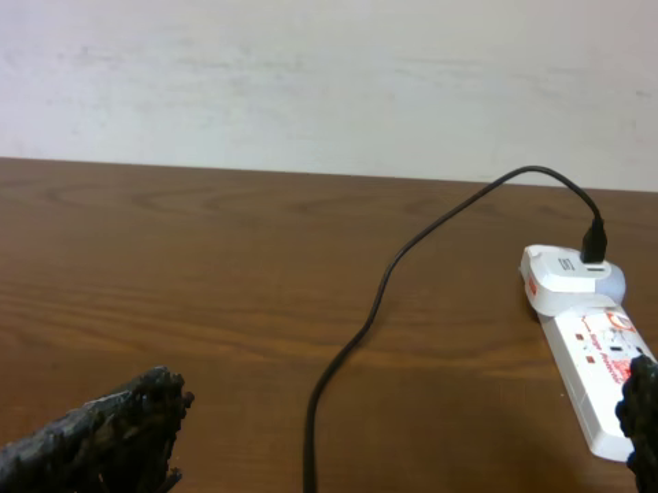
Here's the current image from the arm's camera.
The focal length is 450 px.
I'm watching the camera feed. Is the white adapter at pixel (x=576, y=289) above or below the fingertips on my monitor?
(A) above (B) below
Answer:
A
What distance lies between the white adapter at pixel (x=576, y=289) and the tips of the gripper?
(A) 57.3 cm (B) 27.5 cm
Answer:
B
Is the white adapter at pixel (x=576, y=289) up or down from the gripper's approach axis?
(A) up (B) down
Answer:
B
